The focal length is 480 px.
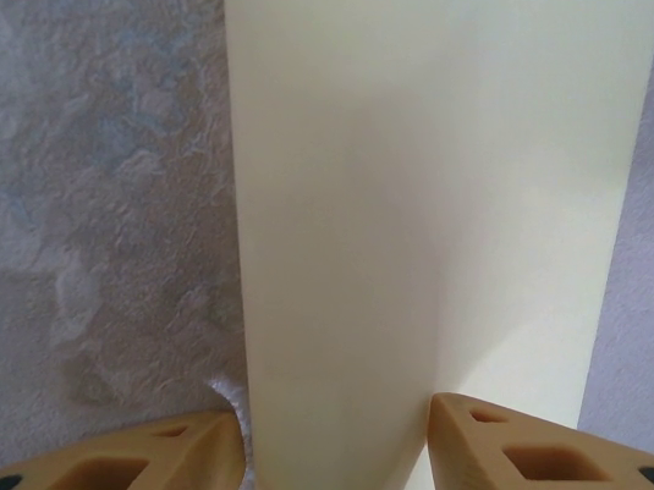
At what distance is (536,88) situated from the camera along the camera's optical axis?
3.49 inches

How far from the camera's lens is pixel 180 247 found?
75 mm

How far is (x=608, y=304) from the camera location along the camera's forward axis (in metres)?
0.117

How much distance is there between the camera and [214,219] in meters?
0.075

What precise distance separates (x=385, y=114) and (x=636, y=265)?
79mm

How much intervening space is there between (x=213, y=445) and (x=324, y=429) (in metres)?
0.026

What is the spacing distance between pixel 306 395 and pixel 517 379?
0.177 ft

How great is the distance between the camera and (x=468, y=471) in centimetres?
7.1

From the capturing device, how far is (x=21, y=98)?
0.198ft

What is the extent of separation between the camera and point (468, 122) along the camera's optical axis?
0.281 ft

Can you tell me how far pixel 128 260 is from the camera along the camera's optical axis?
0.238 ft

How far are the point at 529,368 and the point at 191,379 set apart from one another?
0.261ft

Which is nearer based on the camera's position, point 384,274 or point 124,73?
point 124,73

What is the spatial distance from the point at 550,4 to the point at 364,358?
0.240 ft

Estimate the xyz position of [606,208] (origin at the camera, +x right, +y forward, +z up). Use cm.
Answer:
(6.2, 10.5, 0.8)

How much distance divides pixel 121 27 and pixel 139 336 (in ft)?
0.153

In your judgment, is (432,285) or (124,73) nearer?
(124,73)

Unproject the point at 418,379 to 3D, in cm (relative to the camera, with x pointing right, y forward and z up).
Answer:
(1.9, 10.2, -2.9)

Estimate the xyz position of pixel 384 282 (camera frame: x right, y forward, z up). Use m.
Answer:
(0.011, 0.090, -0.007)

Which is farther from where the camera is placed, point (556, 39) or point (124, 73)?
point (556, 39)

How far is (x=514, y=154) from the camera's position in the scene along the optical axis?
92mm
